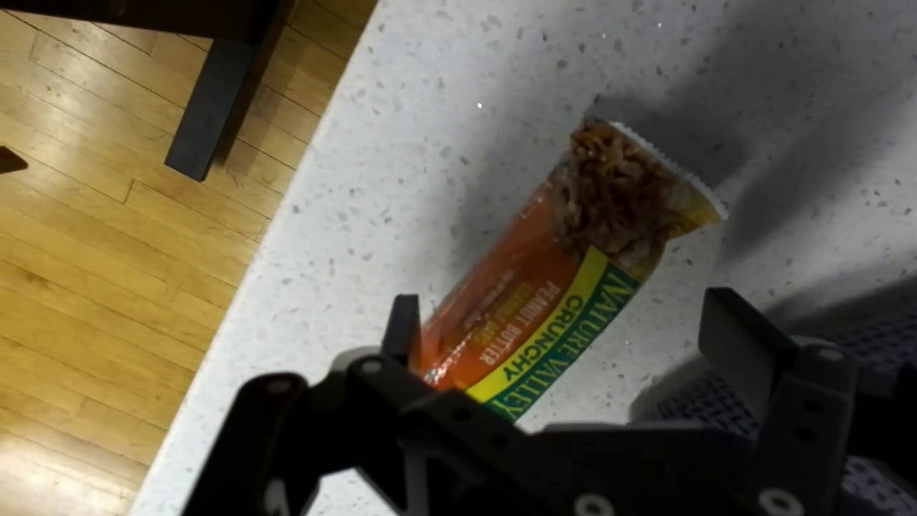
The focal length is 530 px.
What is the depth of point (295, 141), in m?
0.995
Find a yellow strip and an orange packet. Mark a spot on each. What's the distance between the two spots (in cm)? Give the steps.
Yellow strip: at (584, 284), depth: about 14.7 cm
Orange packet: at (514, 325), depth: about 15.1 cm
Offset in the image plane: about 2.3 cm
Depth offset = 15.1 - 14.7 = 0.4 cm
Distance = sqrt(offset in the image plane^2 + depth offset^2) = sqrt(2.3^2 + 0.4^2) = 2.3 cm
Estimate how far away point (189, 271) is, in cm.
107.2
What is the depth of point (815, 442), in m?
0.085
